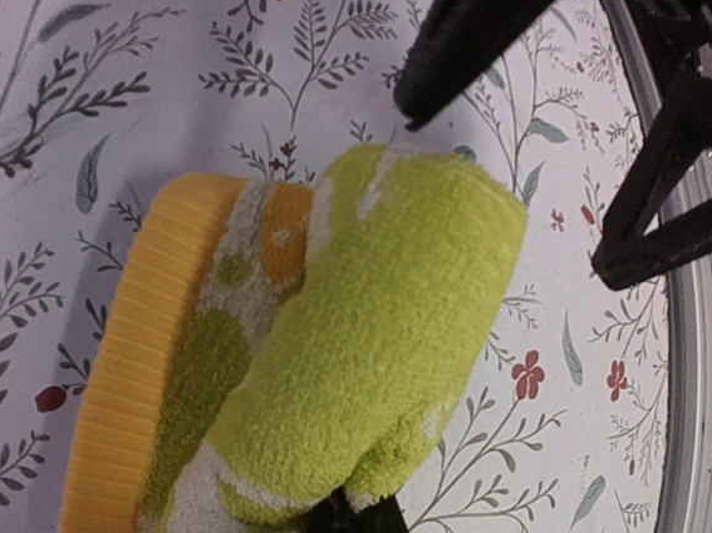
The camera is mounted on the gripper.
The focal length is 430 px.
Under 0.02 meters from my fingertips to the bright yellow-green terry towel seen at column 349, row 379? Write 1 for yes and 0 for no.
0
